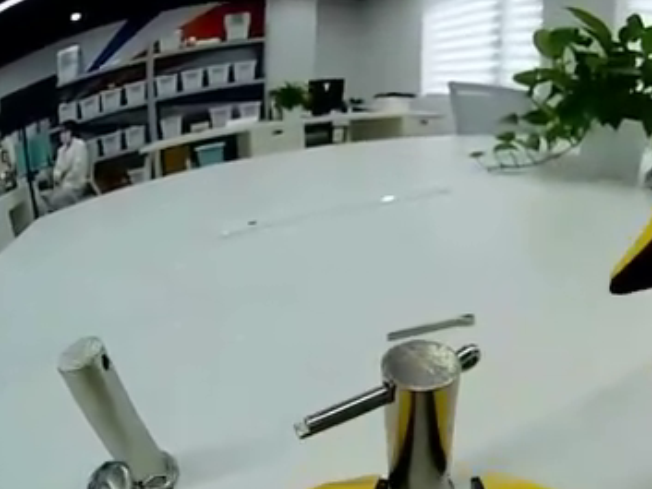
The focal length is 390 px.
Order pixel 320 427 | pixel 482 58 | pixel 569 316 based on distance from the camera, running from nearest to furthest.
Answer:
pixel 320 427 → pixel 569 316 → pixel 482 58

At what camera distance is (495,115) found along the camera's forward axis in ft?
4.141

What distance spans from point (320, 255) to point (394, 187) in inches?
9.69

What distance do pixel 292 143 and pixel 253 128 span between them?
0.311 m

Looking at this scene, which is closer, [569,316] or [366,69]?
[569,316]

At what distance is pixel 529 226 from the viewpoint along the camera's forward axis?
363mm

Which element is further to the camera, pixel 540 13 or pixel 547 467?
pixel 540 13

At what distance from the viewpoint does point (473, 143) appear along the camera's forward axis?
104.9cm

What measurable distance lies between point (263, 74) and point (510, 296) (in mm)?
5275

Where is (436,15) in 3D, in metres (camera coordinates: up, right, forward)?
(2.598, 1.041, 3.711)

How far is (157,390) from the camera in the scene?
18.6 cm

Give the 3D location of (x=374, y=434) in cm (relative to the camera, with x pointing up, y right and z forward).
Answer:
(-7.7, 1.7, 14.5)

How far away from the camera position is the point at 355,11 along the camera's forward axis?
202.37 inches

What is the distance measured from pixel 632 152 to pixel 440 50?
378.2 centimetres

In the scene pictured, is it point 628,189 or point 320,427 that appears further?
point 628,189

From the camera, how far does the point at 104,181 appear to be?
458.0 cm

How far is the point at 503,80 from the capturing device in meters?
2.989

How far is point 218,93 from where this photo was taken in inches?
186.94

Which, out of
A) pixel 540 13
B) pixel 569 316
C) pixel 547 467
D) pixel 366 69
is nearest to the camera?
pixel 547 467

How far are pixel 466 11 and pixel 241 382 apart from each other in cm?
413.8

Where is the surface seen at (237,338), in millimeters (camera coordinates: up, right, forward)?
(-53, -54, 224)

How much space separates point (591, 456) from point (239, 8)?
583.6cm

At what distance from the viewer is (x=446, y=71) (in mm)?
3736
